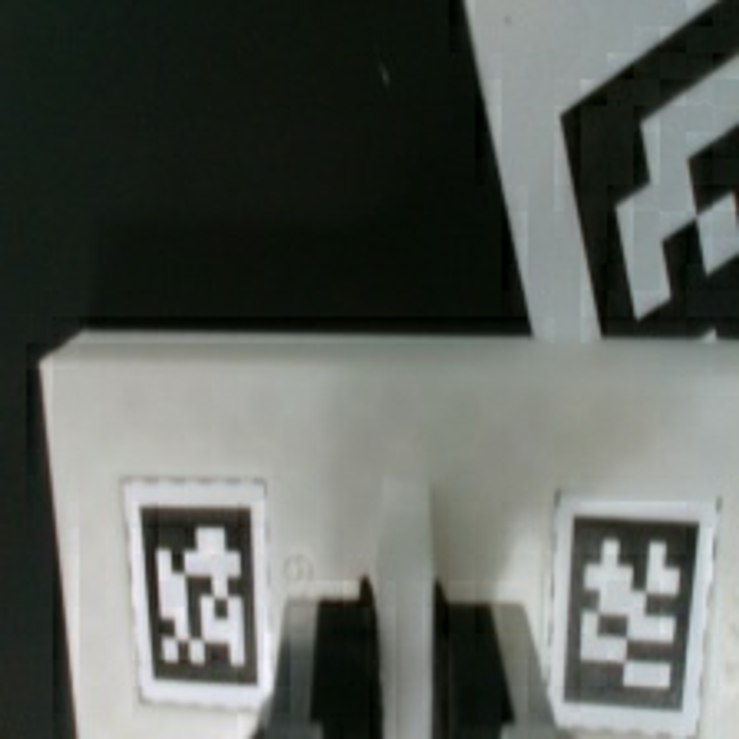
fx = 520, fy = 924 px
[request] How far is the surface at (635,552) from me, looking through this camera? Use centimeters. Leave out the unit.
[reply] 7.7
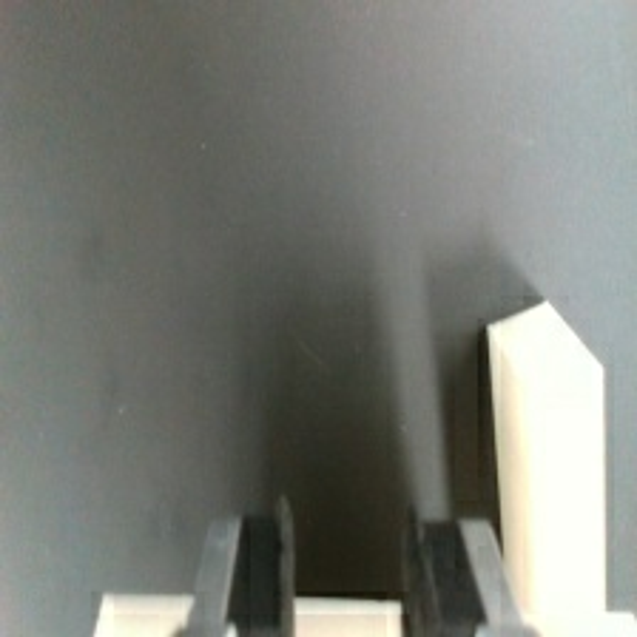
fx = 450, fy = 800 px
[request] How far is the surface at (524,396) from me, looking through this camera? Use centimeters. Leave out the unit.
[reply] 13.0
